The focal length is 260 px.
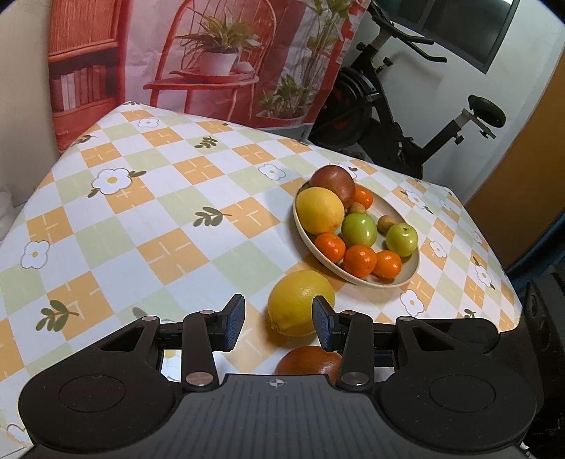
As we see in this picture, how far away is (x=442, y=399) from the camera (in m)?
0.04

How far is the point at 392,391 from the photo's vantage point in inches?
2.05

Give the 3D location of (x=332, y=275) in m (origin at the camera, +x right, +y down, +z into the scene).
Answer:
(0.064, 0.043, 0.299)

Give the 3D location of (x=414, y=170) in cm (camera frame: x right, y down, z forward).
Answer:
(69.7, -34.9, 117.8)

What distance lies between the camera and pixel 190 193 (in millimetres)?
317

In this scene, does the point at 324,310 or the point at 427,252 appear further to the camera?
the point at 427,252

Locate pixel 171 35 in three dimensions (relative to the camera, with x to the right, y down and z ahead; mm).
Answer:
(-291, -560, 520)

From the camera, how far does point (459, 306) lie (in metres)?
0.33

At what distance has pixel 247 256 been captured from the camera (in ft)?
0.92

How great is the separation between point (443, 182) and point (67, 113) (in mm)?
1759

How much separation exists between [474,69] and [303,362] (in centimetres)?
160.8

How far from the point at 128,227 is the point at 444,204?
0.66 meters

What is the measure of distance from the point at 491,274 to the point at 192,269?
0.57 metres

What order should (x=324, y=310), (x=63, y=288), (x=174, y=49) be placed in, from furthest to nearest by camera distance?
1. (x=174, y=49)
2. (x=63, y=288)
3. (x=324, y=310)

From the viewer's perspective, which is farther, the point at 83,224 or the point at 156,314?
the point at 83,224

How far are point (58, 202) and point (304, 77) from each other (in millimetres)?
1111

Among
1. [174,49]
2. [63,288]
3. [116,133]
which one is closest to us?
[63,288]

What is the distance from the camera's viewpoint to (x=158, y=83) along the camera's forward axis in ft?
2.04

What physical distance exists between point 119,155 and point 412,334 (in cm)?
40.0

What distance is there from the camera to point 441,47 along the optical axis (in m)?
0.95

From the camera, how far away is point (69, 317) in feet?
0.56

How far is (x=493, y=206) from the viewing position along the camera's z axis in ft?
2.39

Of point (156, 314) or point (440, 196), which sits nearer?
point (156, 314)
